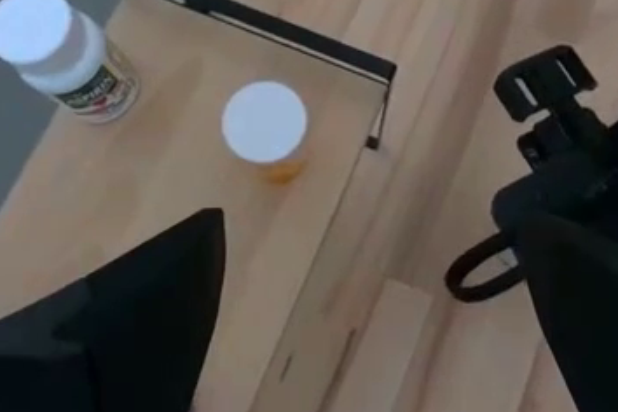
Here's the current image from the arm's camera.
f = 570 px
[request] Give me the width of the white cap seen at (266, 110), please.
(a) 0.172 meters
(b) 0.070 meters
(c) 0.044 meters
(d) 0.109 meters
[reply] (c)
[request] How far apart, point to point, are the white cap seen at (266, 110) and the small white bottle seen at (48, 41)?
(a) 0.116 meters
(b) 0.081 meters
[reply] (a)
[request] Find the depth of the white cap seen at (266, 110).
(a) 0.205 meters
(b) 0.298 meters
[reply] (b)
